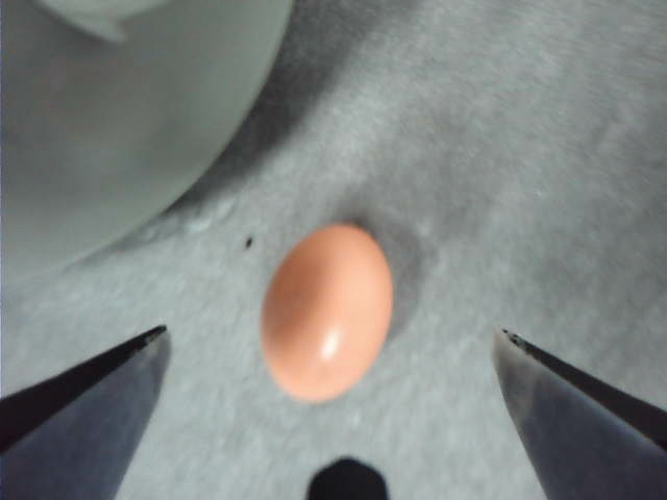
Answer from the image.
What is the true length of the egg located at (328, 311), not its size in pixels?
0.060 m

the egg located at (328, 311) how wide
0.042 m

Guess how far the egg located at (328, 311) is from the lens.
0.146 m

